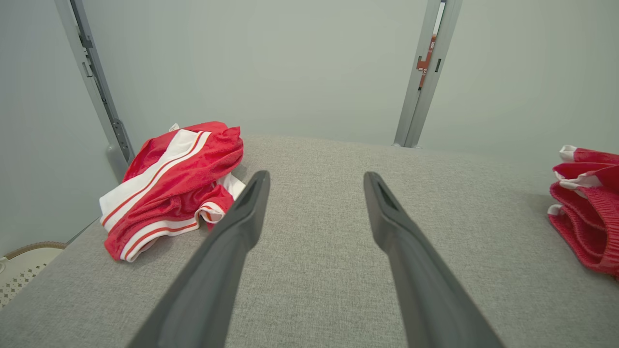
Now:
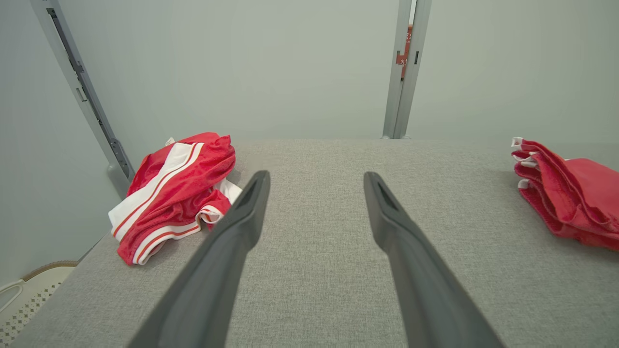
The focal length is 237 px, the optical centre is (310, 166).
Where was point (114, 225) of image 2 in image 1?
[104, 213]
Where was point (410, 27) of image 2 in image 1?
[434, 36]
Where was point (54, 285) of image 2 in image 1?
[39, 266]
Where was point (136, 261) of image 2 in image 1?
[124, 257]
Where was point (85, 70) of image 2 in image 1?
[94, 45]
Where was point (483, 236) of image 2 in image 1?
[512, 265]
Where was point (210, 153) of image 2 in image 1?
[217, 144]
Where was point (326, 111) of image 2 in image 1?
[338, 112]
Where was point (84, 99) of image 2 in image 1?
[89, 75]
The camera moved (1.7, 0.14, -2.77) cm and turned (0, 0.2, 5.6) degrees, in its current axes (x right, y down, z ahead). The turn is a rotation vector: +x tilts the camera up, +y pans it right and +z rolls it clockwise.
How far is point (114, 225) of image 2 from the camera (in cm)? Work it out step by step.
In image 1: (104, 213)
Lens distortion: too large to triangulate
Estimated depth ≈ 26.5 cm
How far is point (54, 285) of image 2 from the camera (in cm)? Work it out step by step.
In image 1: (39, 266)
Lens distortion: too large to triangulate
Estimated depth ≈ 49.4 cm
